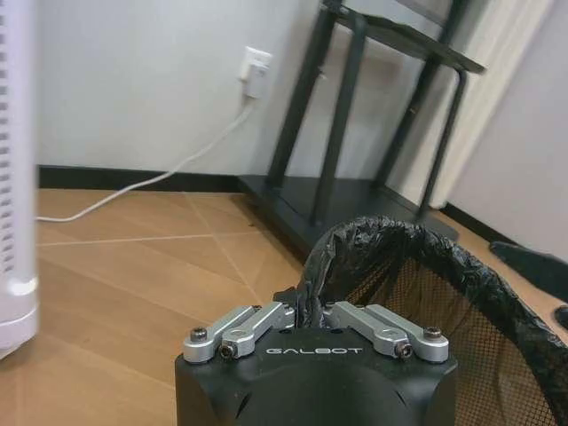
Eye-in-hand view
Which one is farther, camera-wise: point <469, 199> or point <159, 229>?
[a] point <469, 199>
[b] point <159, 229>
[a]
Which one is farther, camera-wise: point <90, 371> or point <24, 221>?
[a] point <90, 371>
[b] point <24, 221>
[a]
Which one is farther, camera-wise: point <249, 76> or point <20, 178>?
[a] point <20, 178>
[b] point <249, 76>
[b]
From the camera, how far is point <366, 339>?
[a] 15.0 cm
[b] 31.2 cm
[a]
